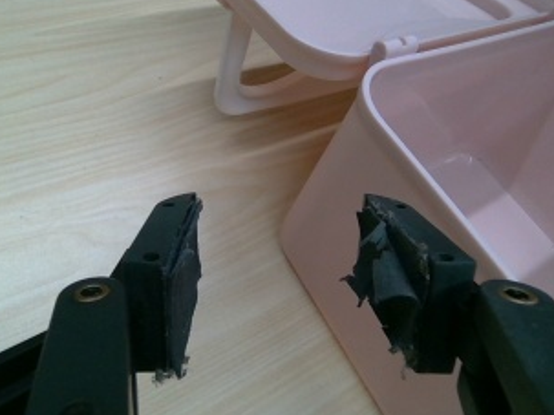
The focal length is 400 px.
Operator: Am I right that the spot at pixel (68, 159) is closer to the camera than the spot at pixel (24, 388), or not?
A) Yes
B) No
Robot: B
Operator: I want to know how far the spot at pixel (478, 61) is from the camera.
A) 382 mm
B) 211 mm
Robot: B
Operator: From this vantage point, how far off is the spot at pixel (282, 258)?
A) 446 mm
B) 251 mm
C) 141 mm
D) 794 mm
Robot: B
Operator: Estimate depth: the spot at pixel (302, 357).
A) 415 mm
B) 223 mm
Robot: B
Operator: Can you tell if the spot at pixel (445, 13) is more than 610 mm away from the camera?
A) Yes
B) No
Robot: B
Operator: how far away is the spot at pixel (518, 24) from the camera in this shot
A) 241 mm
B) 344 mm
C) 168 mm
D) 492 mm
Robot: A
